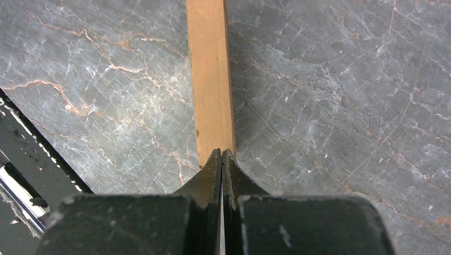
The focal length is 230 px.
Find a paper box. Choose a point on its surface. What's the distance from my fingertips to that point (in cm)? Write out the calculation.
Where the fingertips would meet: pixel (221, 154), depth: about 15.0 cm
Paper box: pixel (210, 75), depth: about 15.8 cm
Ahead = object depth - fingertip depth = 15.8 - 15.0 = 0.8 cm
Right of the fingertips: about -0.8 cm
Down from the fingertips: about -5.3 cm
Distance = sqrt(ahead^2 + right^2 + down^2) = sqrt(0.8^2 + (-0.8)^2 + (-5.3)^2) = 5.4 cm
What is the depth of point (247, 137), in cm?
24.3
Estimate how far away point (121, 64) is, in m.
0.244
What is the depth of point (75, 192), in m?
0.251
